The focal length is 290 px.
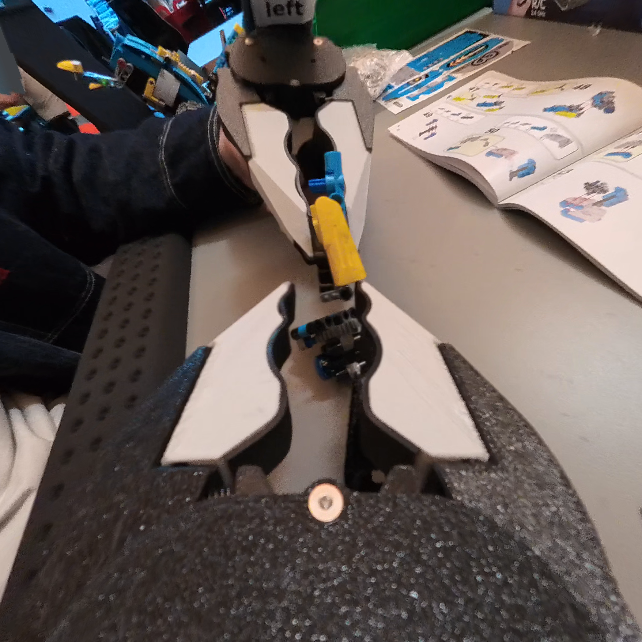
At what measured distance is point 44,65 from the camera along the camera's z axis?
2.774ft

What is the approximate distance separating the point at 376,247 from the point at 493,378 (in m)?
0.13

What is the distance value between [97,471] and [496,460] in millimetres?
83

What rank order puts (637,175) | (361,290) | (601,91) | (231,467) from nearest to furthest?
(231,467), (361,290), (637,175), (601,91)

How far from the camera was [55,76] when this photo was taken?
2.818 ft

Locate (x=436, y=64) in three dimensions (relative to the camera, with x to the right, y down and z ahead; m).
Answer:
(0.153, -0.339, 0.376)

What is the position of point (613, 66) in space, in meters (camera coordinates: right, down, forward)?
(0.264, -0.229, 0.251)

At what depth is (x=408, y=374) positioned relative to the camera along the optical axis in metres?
0.08

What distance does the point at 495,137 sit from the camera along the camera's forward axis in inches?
9.02

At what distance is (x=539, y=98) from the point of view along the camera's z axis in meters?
0.24

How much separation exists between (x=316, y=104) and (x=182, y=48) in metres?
2.99

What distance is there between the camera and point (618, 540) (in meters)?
0.11

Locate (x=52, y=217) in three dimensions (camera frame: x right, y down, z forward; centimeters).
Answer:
(-30.0, -11.7, 33.7)

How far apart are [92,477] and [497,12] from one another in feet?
2.08

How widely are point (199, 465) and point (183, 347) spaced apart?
0.696 ft

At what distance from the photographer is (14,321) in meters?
0.31

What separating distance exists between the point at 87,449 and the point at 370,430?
0.22 m

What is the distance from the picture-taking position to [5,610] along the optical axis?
0.538ft

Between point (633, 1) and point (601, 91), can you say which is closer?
point (601, 91)

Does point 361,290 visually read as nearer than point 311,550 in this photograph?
No

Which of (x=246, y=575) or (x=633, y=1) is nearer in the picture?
(x=246, y=575)

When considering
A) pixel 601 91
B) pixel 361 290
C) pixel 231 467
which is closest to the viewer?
pixel 231 467

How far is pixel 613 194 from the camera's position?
0.565 feet
